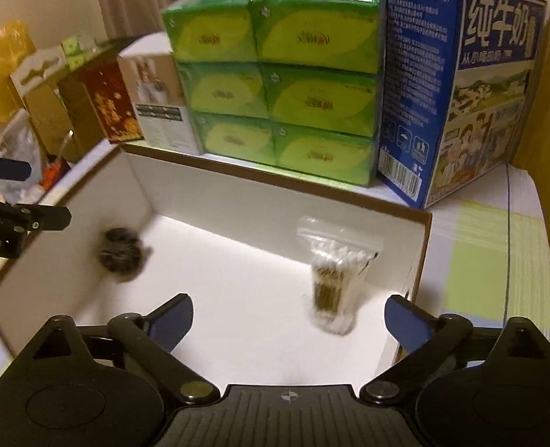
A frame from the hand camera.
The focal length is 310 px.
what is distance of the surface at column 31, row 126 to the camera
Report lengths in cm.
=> Maybe 89.3 centimetres.
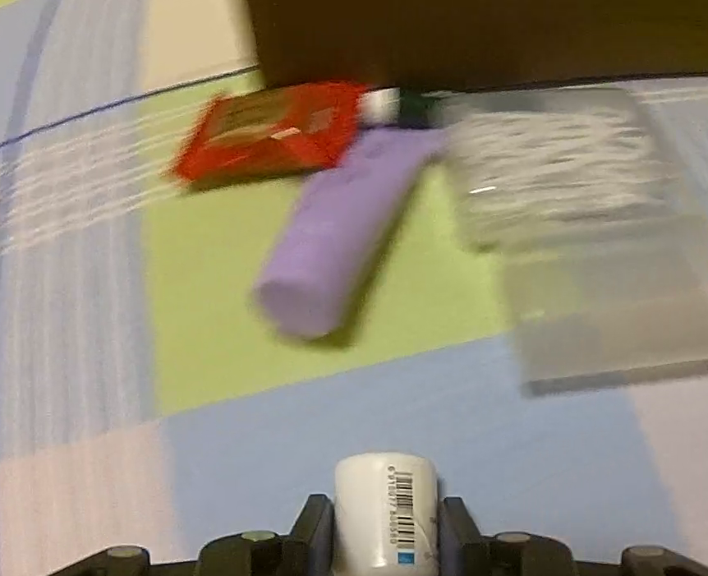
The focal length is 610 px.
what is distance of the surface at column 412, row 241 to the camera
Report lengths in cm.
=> Maybe 21.9 centimetres.
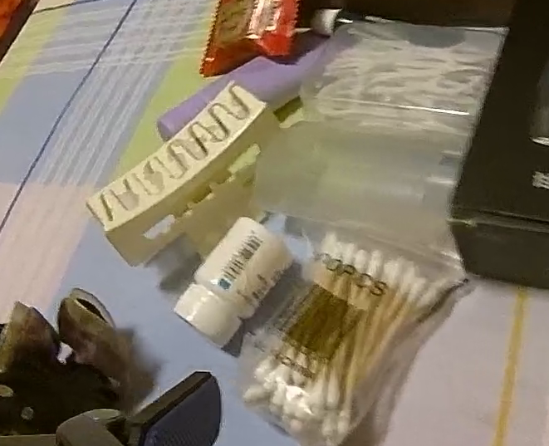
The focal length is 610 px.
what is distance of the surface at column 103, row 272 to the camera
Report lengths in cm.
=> Maybe 29.6 centimetres.
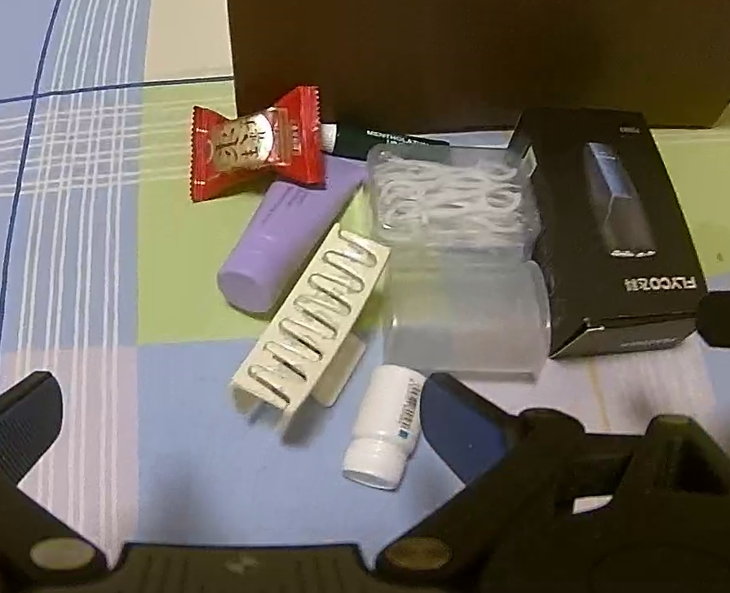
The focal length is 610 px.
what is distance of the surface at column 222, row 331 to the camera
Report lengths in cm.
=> Maybe 27.5 centimetres.
